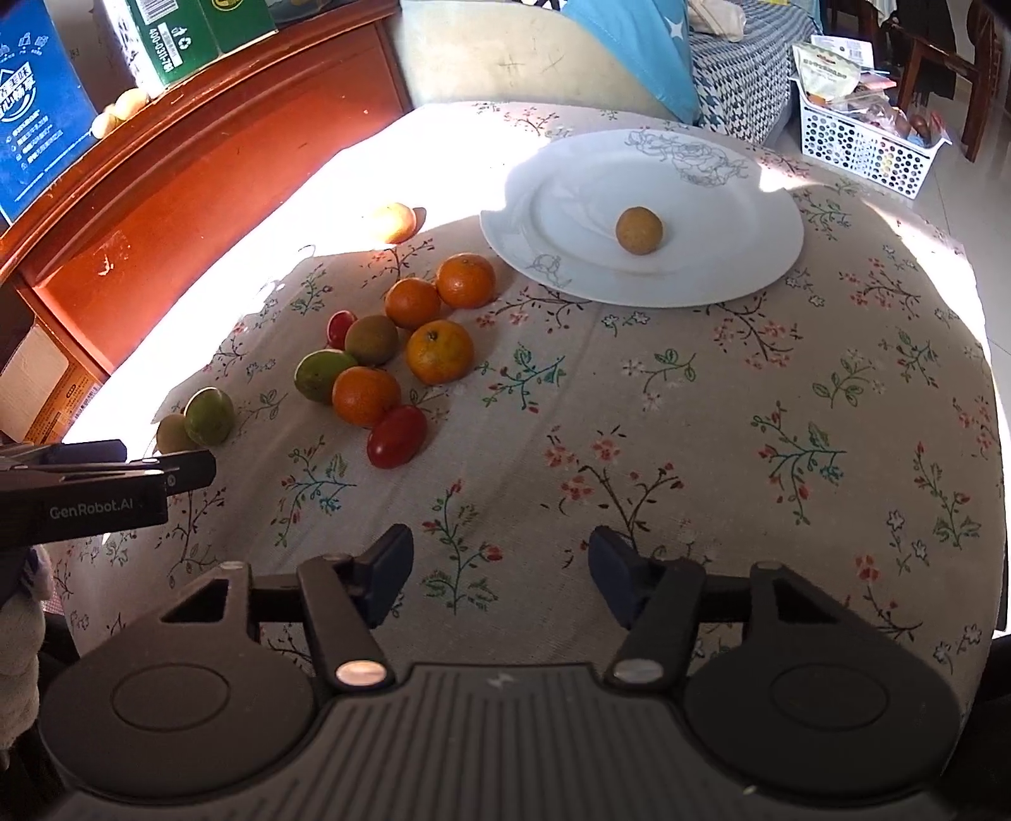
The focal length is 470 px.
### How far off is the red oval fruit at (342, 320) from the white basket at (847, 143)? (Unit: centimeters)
123.0 cm

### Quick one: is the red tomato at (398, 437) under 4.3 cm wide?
yes

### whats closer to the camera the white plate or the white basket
the white plate

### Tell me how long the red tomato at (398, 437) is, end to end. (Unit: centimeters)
3.1 cm

